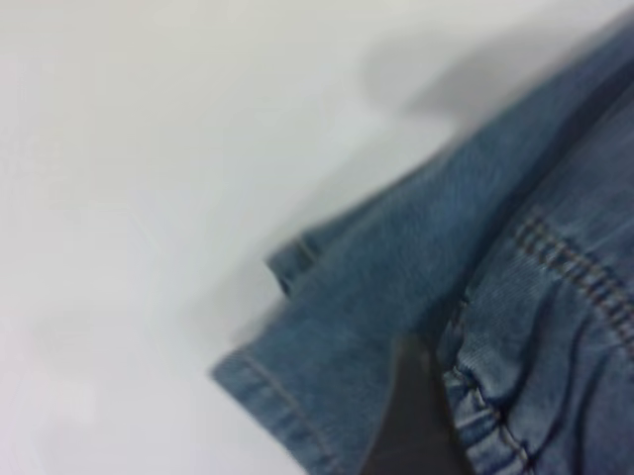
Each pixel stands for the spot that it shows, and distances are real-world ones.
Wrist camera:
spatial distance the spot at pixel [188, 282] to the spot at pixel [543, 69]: 173 millimetres.
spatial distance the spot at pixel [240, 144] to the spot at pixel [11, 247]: 120 millimetres.
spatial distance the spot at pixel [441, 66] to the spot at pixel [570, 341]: 119 millimetres.
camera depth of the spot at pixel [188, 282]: 274 millimetres.
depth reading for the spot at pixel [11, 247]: 284 millimetres.
